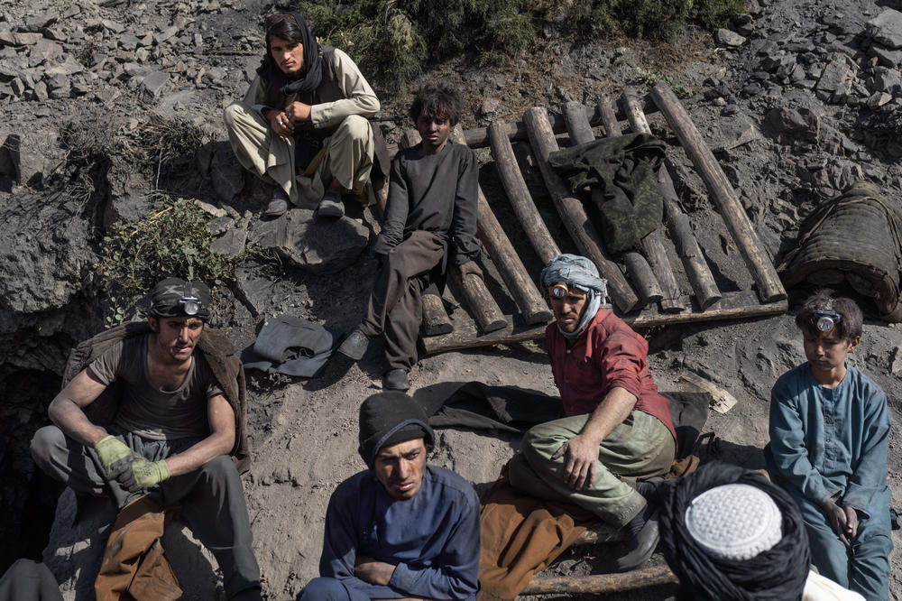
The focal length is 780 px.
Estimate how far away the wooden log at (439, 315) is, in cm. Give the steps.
Edge pixels: (435, 294), (435, 336)
Actual size ≈ 26.7 cm
Size in pixels = 336 - 294 = 42 px
Distance from the camera = focal length × actual size / size in pixels = 780 × 26.7 / 42 = 495.9 cm
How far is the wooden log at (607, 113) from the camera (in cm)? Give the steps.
Edge pixels: (601, 96), (615, 136)
Actual size ≈ 33.0 cm
Size in pixels = √((615 - 601)² + (136 - 96)²) = 42 px
Distance from the camera = focal length × actual size / size in pixels = 780 × 33.0 / 42 = 612.9 cm
